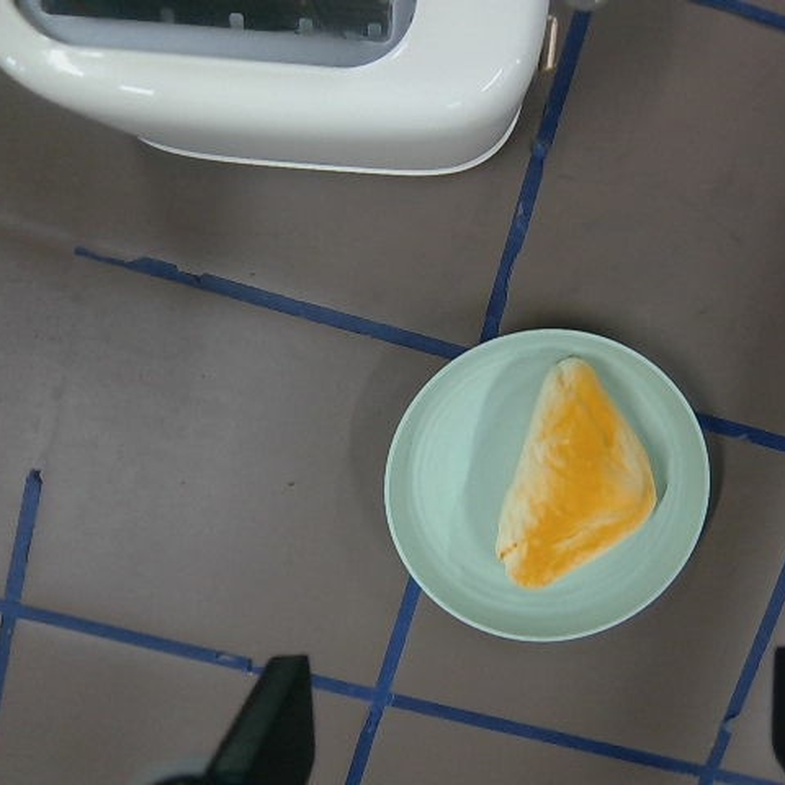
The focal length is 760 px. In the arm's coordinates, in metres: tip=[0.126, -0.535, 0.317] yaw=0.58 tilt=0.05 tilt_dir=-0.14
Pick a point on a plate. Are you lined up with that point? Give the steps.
Plate: at (457, 442)
Spot straight below the gripper: (482, 421)
Gap right in the image ≈ -0.016 m
Gap up in the image ≈ -0.012 m
Image right, in the arm's axes = (cos(yaw), sin(yaw)) = (cos(0.58), sin(0.58)) = (0.836, 0.548)
Image up, in the arm's axes = (-sin(yaw), cos(yaw)) = (-0.548, 0.836)
Move = gap right · image right + gap up · image up = -0.016 · (0.836, 0.548) + (-0.012) · (-0.548, 0.836) = (-0.007, -0.019) m
Goal = tip + move = (0.126, -0.535) + (-0.007, -0.019) = (0.119, -0.554) m
Distance to move = √((-0.007)² + (-0.019)²) = 0.02025 m
Lined up (within 0.02 m)? 0.02025 ≥ 0.02, so no
